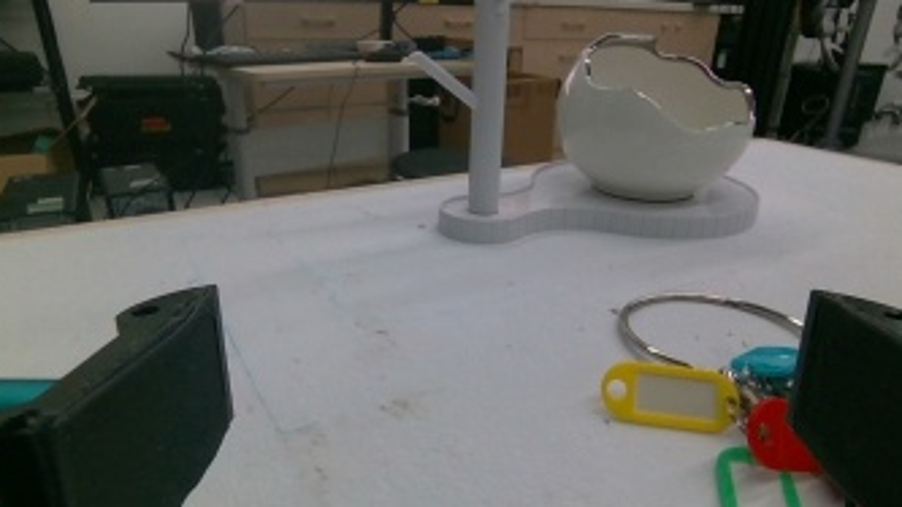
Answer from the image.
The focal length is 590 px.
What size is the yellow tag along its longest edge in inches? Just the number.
1.9
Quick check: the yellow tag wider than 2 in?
No
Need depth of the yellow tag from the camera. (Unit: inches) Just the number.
8.5
